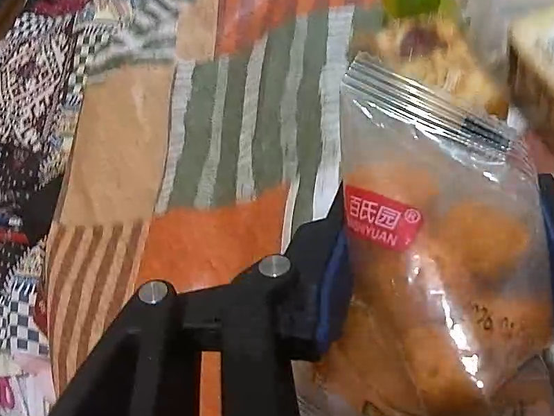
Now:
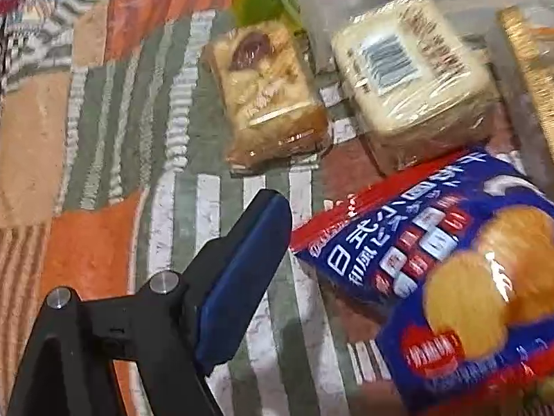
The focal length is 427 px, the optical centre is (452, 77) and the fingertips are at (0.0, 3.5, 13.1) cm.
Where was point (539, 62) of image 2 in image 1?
out of view
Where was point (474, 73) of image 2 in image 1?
out of view
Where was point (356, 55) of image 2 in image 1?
[543, 44]
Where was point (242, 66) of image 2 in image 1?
[412, 57]
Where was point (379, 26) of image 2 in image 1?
out of view
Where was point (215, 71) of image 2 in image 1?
[381, 62]
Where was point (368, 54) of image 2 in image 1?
out of view
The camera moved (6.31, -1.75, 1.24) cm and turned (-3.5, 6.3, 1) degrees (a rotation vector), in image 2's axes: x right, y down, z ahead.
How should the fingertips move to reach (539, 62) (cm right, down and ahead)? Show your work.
Same point in image 1: out of view, so can't triangulate
Estimated depth ≈ 18.7 cm
Right of the camera = (x - centre x) * depth / focal length = (539 - 452) * 18.7 / 427 = 3.8 cm
Down from the camera = (y - centre y) * depth / focal length = (62 - 77) * 18.7 / 427 = -0.7 cm
Offset = (right, down, depth) - fingertips = (3.8, -0.7, 18.7) - (0.0, 3.5, 13.1) = (3.8, -4.2, 5.6) cm
Between the fingers? no
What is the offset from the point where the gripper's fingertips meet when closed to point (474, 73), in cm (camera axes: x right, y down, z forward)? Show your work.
Same point in image 1: out of view, so can't triangulate
Estimated depth ≈ 17.6 cm
Right of the camera = (x - centre x) * depth / focal length = (474 - 452) * 17.6 / 427 = 0.9 cm
Down from the camera = (y - centre y) * depth / focal length = (73 - 77) * 17.6 / 427 = -0.2 cm
Offset = (right, down, depth) - fingertips = (0.9, -0.2, 17.6) - (0.0, 3.5, 13.1) = (0.9, -3.7, 4.5) cm
Between the fingers? no
